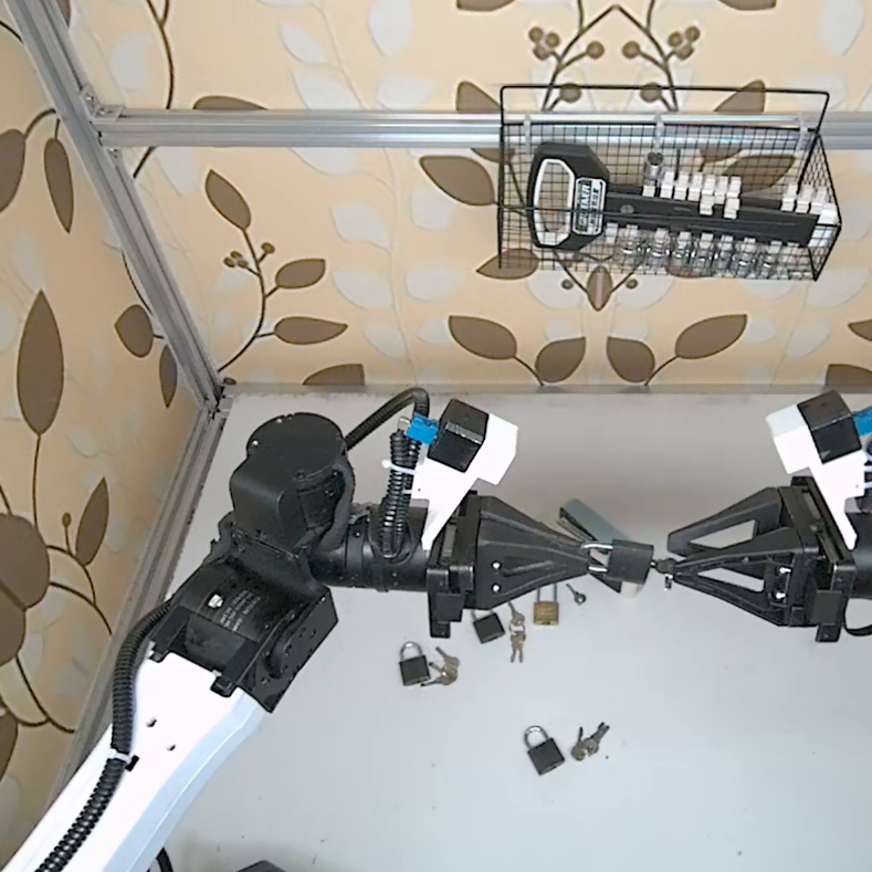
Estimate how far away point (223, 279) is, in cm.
112.4
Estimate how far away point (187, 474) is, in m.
1.200
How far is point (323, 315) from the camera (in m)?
1.177
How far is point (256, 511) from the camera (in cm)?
46.8
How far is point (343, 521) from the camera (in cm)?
50.5
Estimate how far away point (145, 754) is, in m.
0.436
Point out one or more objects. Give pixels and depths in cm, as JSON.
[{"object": "black socket tool set", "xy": [571, 198], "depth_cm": 85.8}]
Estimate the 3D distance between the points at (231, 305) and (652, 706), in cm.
80.2
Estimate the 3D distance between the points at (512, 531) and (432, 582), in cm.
6.8
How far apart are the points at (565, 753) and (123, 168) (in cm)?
87.1
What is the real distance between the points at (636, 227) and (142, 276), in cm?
67.1
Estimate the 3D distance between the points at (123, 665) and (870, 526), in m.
0.453
